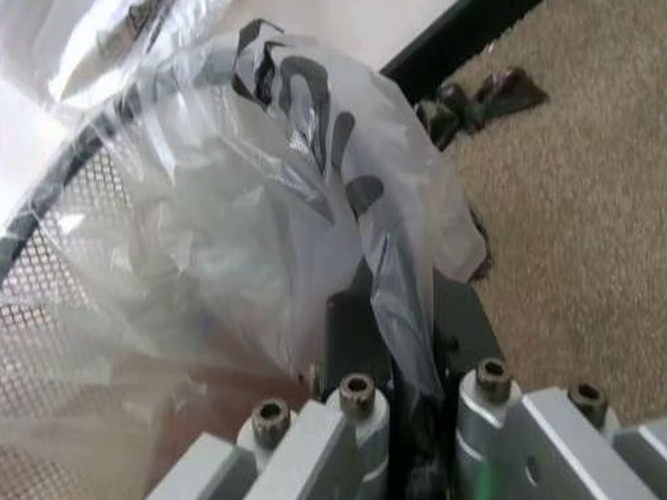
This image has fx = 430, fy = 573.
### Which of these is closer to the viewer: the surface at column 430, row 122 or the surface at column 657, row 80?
the surface at column 657, row 80

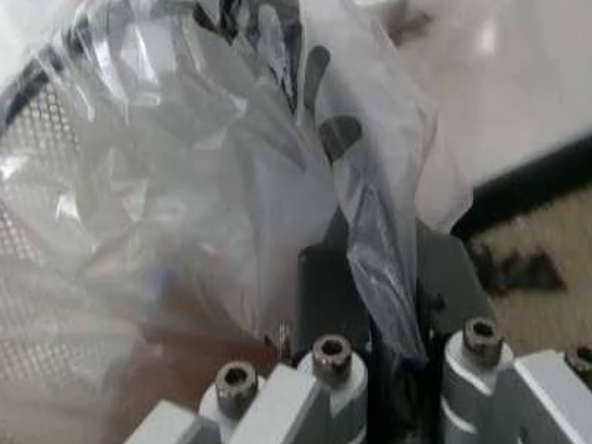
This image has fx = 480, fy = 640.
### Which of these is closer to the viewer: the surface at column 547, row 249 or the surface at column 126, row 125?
the surface at column 126, row 125

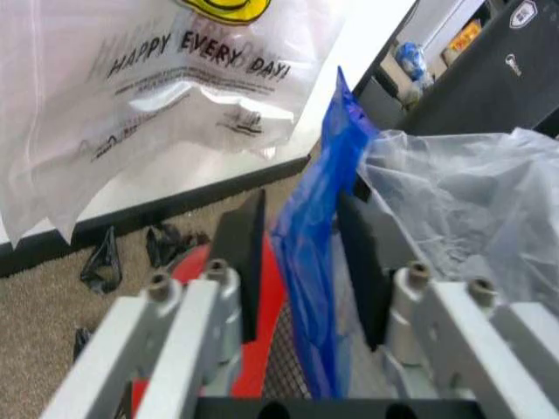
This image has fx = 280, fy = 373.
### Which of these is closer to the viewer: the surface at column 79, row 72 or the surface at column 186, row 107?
the surface at column 79, row 72

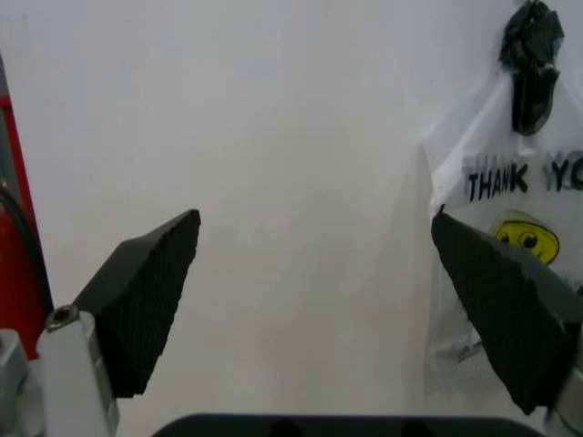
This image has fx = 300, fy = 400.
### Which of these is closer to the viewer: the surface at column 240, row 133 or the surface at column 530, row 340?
the surface at column 530, row 340

